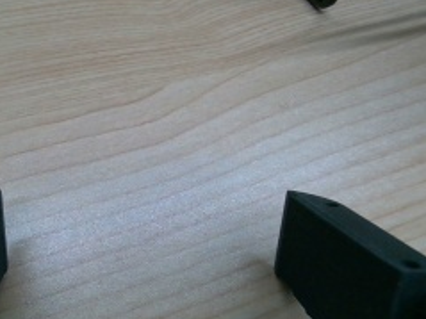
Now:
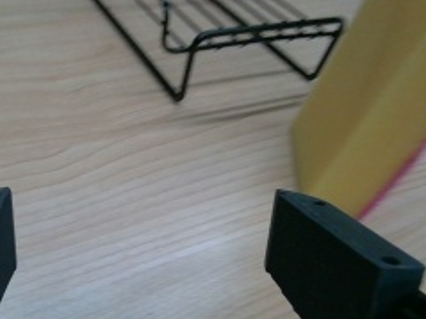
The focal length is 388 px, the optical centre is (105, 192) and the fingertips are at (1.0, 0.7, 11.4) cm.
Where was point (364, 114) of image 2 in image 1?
out of view
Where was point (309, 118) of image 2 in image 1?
out of view
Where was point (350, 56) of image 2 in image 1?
out of view
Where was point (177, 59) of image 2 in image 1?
out of view
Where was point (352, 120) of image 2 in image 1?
out of view
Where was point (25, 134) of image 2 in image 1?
[99, 66]
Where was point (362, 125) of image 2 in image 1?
out of view
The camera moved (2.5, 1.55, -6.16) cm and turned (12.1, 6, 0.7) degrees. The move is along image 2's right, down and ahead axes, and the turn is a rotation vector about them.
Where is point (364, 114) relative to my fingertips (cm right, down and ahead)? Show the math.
Same point in image 1: out of view, so can't triangulate
Estimated depth ≈ 15.4 cm
Right of the camera = (x - centre x) · depth / focal length = (364 - 105) · 15.4 / 388 = 10.3 cm
Down from the camera = (y - centre y) · depth / focal length = (114 - 192) · 15.4 / 388 = -3.1 cm
Offset = (right, down, depth) - fingertips = (10.3, -3.1, 15.4) - (1.0, 0.7, 11.4) = (9.3, -3.8, 4.0) cm
Is that point where the fingertips would close? no
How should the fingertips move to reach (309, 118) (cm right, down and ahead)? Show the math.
Same point in image 1: out of view, so can't triangulate
Estimated depth ≈ 20.6 cm
Right of the camera = (x - centre x) · depth / focal length = (309 - 105) · 20.6 / 388 = 10.8 cm
Down from the camera = (y - centre y) · depth / focal length = (118 - 192) · 20.6 / 388 = -3.9 cm
Offset = (right, down, depth) - fingertips = (10.8, -3.9, 20.6) - (1.0, 0.7, 11.4) = (9.8, -4.6, 9.2) cm
Is that point where the fingertips would close? no
